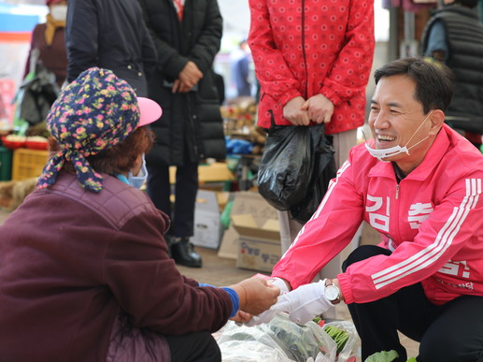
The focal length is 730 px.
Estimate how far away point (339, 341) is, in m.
2.939
